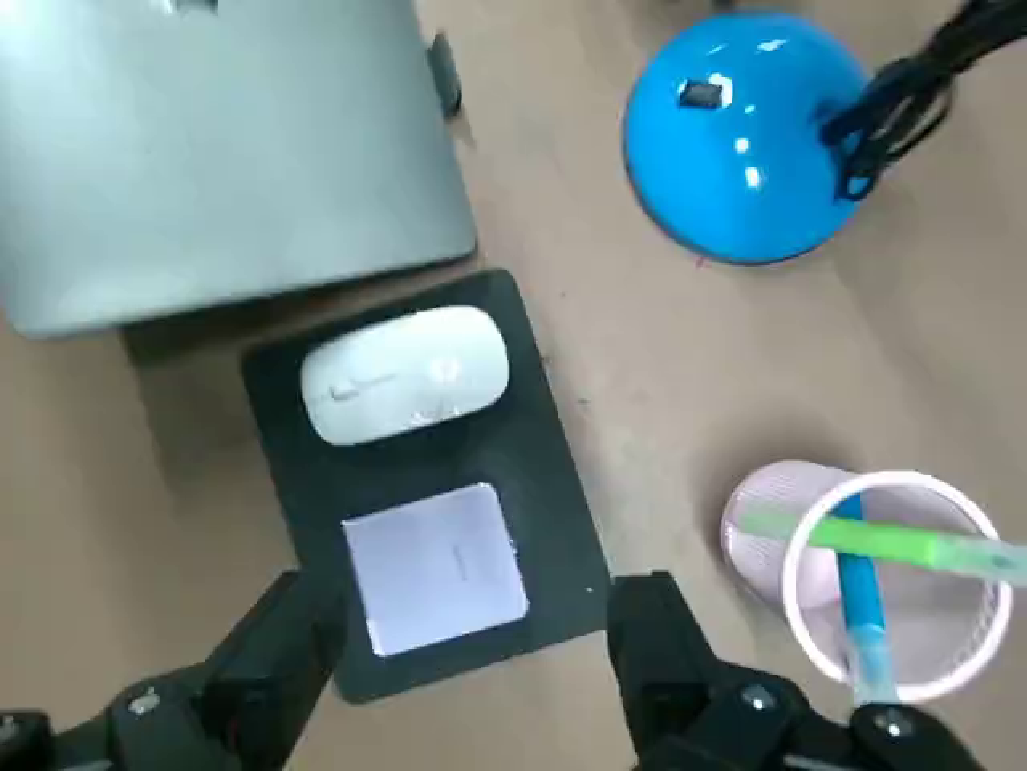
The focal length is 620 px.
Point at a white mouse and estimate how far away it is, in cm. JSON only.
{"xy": [406, 371], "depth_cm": 32.2}
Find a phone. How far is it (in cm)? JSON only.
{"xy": [435, 566], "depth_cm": 34.2}
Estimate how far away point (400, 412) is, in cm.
32.2
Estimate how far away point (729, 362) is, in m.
0.344
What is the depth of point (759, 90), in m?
0.340
